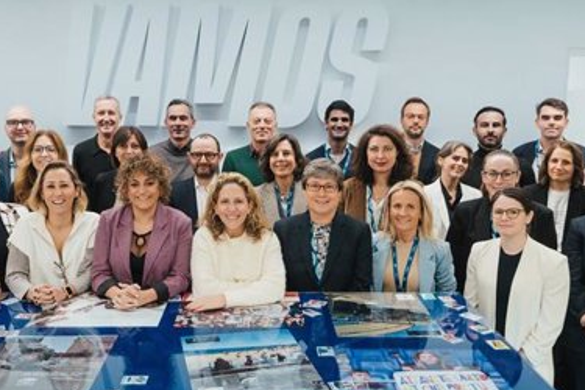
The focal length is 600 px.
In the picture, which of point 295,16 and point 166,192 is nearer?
point 166,192

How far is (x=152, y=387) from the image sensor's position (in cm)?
178

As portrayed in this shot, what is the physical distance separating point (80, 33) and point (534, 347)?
3.76 meters

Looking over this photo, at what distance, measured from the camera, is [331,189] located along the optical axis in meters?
2.71

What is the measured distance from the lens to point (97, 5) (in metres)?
4.54

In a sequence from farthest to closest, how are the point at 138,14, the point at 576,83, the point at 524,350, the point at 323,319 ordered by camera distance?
the point at 576,83 > the point at 138,14 > the point at 524,350 > the point at 323,319

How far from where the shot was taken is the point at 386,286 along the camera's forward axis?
284 centimetres

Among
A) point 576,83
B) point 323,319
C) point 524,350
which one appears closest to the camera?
point 323,319

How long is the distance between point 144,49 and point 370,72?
5.75ft

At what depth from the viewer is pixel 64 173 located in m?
2.72

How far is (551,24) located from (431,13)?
93 centimetres

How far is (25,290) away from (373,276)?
1.57 meters

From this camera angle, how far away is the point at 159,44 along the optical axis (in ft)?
15.0

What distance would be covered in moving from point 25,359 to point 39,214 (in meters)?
0.99

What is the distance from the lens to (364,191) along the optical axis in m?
3.38

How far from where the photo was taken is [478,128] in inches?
165

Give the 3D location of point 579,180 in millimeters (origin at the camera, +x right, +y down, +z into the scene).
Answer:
(1537, -82, 3348)

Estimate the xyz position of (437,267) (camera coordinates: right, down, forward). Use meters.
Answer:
(0.66, 0.33, 2.83)

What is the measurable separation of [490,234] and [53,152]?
8.06 feet

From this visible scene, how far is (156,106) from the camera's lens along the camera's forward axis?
4622 millimetres

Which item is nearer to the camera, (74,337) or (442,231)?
(74,337)

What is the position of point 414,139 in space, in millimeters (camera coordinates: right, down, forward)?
(824, -381, 4181)

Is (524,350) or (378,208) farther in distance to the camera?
(378,208)
